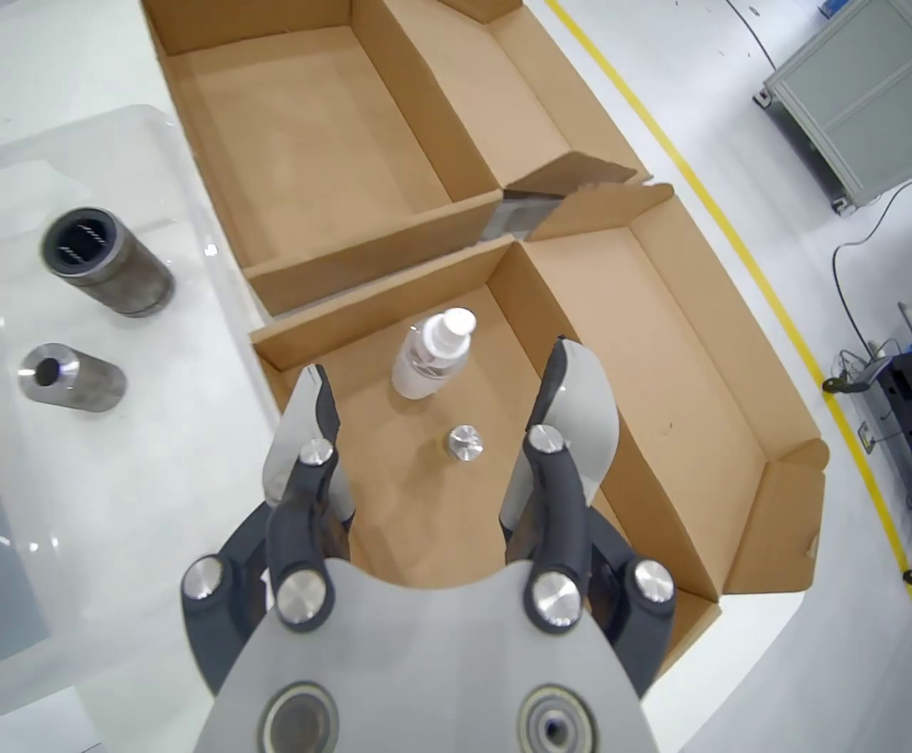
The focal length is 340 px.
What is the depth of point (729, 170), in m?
1.425
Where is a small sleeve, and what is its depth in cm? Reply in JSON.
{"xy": [70, 375], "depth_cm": 19.7}
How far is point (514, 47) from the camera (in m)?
0.427
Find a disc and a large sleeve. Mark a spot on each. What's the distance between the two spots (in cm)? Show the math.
Disc: pixel (466, 441), depth ≈ 24.0 cm
Large sleeve: pixel (107, 261), depth ≈ 19.9 cm
Difference across the image ≈ 25.3 cm
Depth difference = 24.0 - 19.9 = 4.1 cm
Total distance = √(difference across the image² + depth difference²) = √(25.3² + 4.1²) = 25.6 cm
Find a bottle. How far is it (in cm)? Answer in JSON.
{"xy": [431, 355], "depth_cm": 18.5}
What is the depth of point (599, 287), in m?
0.299
